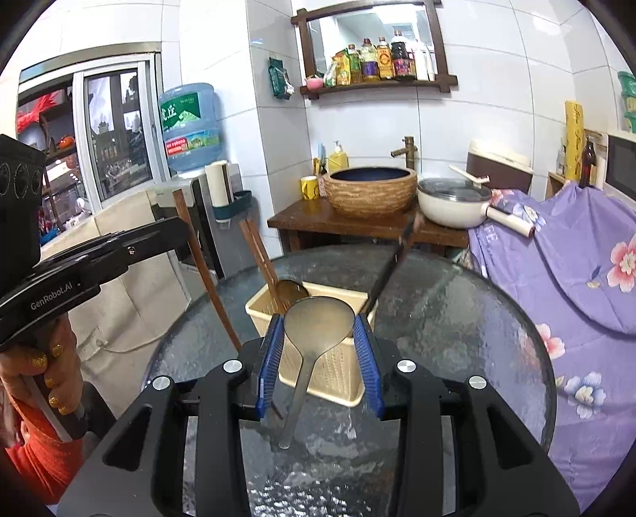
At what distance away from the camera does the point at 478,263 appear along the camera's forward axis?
25.70 inches

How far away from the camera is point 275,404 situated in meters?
0.31

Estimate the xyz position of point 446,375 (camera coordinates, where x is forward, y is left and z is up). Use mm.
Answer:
(310, -200, -184)

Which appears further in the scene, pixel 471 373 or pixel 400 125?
pixel 400 125

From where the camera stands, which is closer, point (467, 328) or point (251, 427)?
point (251, 427)

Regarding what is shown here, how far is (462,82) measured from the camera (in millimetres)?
752

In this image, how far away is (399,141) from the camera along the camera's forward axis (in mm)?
1043

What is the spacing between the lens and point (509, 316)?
375 millimetres

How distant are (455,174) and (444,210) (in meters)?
0.46

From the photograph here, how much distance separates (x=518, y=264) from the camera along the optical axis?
1.815 ft

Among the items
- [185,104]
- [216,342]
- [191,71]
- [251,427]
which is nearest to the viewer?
[251,427]

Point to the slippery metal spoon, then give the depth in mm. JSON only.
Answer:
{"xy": [318, 324], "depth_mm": 128}

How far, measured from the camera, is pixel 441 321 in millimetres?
414

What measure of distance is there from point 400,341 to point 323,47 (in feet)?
4.47

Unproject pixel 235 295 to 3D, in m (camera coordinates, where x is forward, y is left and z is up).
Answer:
(0.571, 0.201, -0.094)

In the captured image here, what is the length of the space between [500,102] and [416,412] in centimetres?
127.7

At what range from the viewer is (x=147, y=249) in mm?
113

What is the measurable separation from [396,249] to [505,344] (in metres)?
0.33
